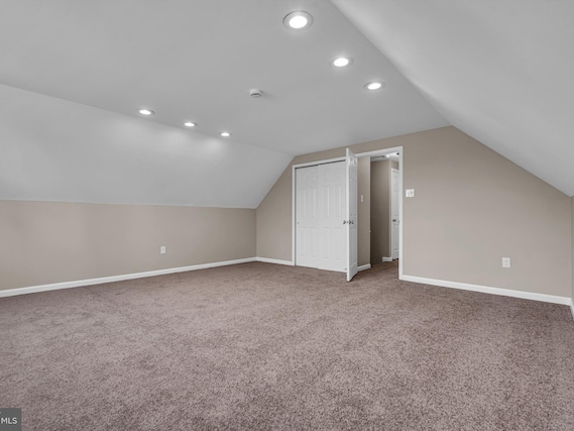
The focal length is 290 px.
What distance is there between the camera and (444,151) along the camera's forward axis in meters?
4.19

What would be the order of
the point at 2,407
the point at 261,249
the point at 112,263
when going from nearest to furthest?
the point at 2,407 → the point at 112,263 → the point at 261,249

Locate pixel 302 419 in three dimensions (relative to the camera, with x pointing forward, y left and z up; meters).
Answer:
(1.41, -0.07, -1.00)

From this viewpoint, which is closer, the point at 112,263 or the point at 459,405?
the point at 459,405

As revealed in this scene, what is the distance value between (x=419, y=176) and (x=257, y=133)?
8.30 feet

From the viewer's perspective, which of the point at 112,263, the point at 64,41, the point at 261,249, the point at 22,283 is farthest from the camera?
the point at 261,249

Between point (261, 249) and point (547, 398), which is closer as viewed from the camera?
point (547, 398)

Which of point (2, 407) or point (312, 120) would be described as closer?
point (2, 407)

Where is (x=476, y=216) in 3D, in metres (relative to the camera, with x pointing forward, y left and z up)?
(3.92, -2.51, -0.01)

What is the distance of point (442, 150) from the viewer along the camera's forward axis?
421 centimetres

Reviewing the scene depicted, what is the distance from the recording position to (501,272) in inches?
147

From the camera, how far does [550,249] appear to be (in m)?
3.47

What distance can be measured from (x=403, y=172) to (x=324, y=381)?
3.63m

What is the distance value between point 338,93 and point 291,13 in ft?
4.36

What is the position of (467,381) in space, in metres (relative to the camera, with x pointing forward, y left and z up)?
(1.79, -1.09, -1.00)

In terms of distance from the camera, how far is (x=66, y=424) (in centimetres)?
133

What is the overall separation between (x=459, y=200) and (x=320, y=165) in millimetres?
2485

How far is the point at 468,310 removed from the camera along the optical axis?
10.2 feet

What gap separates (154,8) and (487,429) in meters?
2.85

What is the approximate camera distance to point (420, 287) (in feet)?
13.4

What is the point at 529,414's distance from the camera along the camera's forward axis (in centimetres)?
152

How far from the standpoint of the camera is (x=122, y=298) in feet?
11.4

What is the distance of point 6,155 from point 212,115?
2403 millimetres
